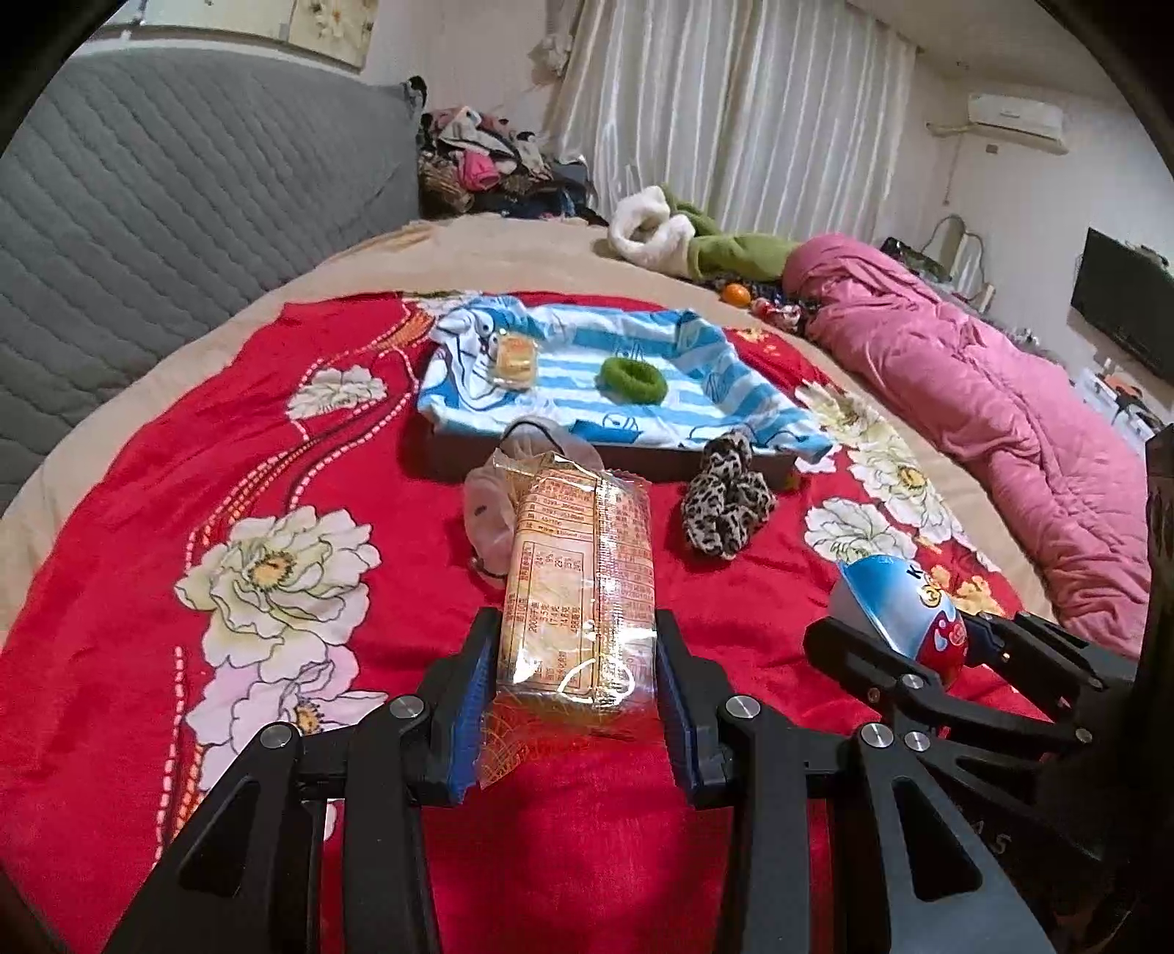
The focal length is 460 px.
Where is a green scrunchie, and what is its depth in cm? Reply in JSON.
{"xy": [630, 380], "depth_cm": 42.1}
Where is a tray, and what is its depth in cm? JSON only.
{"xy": [646, 461], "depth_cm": 33.6}
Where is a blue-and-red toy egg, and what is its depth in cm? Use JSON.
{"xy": [899, 613], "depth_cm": 11.7}
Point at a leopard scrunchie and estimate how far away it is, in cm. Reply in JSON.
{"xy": [726, 503], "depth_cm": 29.0}
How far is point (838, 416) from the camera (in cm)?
52.4
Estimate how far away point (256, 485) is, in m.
0.26
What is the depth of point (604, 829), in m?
0.15
